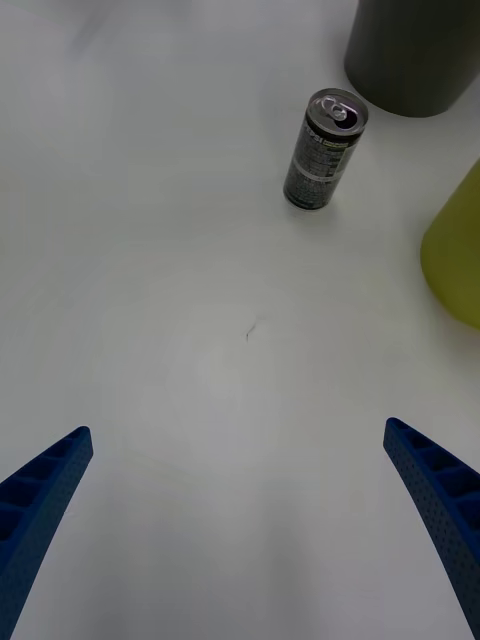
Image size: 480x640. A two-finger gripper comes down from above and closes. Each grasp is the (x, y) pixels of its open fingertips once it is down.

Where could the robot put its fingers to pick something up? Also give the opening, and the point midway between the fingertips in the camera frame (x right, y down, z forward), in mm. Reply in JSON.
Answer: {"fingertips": [[288, 121], [363, 156]], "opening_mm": 74, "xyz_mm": [80, -164, 348]}

